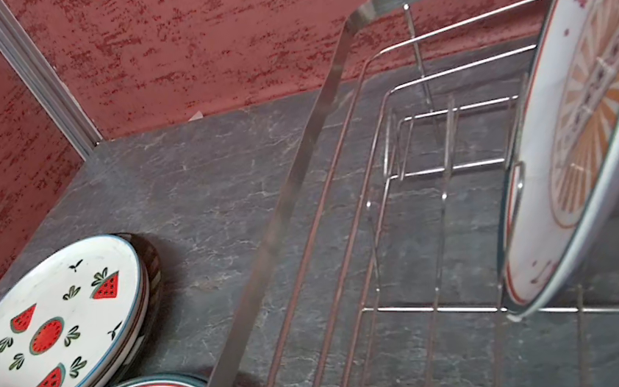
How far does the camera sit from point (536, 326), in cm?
It's about 30.6 cm away.
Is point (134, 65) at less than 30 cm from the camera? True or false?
false
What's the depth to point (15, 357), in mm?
Roughly 399 mm.
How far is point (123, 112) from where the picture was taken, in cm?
The camera is 74.1 cm from point (123, 112).
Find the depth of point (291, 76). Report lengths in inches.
Around 24.4 in.
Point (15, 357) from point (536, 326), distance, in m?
That's roughly 0.402 m.
